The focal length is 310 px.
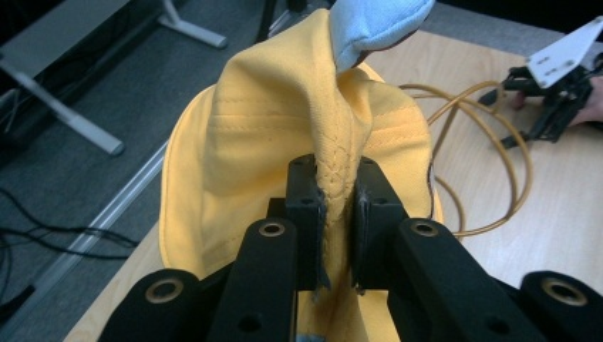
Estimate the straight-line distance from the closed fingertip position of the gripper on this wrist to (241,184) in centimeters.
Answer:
5.2

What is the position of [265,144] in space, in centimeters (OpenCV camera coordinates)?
(-1.6, -1.2, 13.7)

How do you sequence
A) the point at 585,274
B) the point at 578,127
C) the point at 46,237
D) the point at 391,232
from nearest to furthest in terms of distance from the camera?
the point at 391,232 → the point at 585,274 → the point at 578,127 → the point at 46,237

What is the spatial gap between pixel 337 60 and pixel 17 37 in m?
1.657

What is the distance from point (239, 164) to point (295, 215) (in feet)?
0.230

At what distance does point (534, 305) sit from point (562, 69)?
45.9 cm

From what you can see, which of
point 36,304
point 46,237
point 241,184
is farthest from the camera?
point 46,237

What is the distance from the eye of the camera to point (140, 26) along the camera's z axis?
1.825m

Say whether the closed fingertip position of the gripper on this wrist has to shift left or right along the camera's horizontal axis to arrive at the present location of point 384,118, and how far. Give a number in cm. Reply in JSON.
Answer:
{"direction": "right", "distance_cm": 2.7}

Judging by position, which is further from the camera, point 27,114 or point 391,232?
point 27,114

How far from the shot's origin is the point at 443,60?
1.933 feet

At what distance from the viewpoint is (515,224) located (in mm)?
430

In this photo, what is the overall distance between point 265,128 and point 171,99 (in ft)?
5.069

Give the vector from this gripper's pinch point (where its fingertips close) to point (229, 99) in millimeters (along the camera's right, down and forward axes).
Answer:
(-40, -38, 18)

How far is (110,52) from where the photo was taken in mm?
1748

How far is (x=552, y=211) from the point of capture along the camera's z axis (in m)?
0.433

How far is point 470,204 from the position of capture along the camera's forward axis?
451mm

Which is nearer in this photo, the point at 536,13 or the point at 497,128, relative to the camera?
the point at 497,128

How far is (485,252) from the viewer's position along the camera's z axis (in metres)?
0.417

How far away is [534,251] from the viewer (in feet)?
1.346

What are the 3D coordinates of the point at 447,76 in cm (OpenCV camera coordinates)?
(27.1, -17.7, 57.1)

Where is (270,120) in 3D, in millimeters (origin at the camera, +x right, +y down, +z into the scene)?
(-13, -21, 130)

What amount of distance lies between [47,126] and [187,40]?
0.825 metres

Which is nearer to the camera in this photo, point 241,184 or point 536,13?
point 241,184

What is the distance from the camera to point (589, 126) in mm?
489

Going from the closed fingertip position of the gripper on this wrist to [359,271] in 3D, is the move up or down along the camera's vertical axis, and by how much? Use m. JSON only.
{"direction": "down", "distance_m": 0.020}

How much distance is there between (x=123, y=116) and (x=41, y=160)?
16.11 inches
